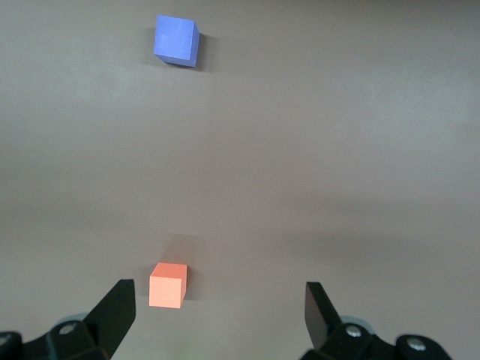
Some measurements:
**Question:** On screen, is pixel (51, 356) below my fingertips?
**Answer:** Yes

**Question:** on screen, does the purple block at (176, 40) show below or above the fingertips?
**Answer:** Above

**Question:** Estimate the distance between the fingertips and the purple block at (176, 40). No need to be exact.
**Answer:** 0.42 m

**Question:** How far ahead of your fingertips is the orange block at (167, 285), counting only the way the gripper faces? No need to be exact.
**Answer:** 0.37 m

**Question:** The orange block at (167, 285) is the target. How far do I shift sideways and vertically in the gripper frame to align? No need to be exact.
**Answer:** Left 0.13 m / down 0.18 m

